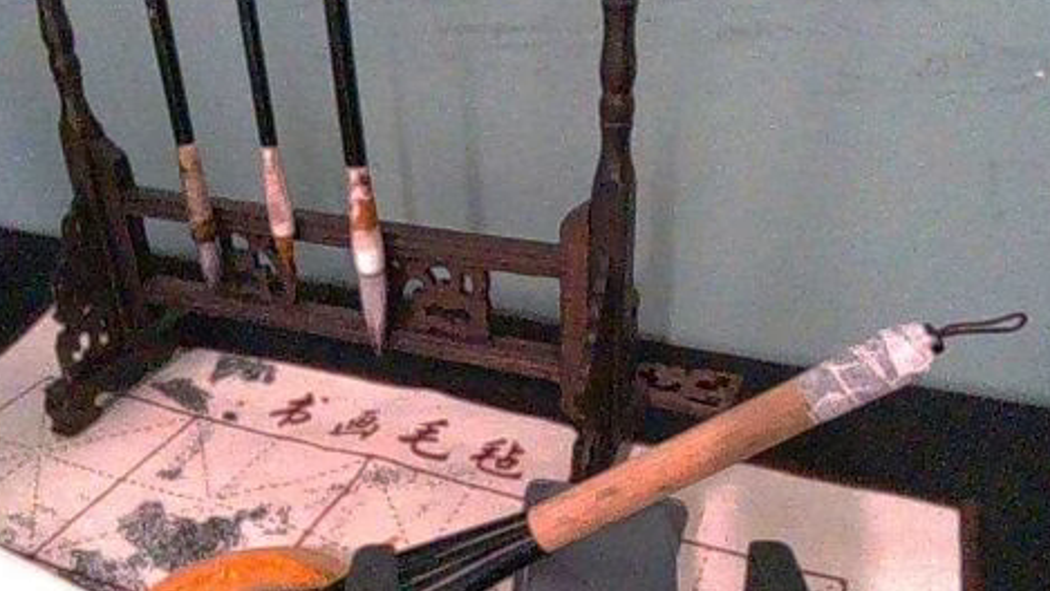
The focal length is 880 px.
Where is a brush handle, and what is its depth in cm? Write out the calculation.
Location: (883, 363)
Endpoints: (534, 538), (934, 337)
Apparent size = √((934 − 534)² + (538 − 337)²) = 448 px
Real size ≈ 11.6 cm
Depth = focal length × real size / apparent size = 880 × 11.6 / 448 = 22.8 cm
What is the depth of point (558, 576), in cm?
24.7
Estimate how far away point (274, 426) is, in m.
0.423
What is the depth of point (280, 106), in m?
0.516
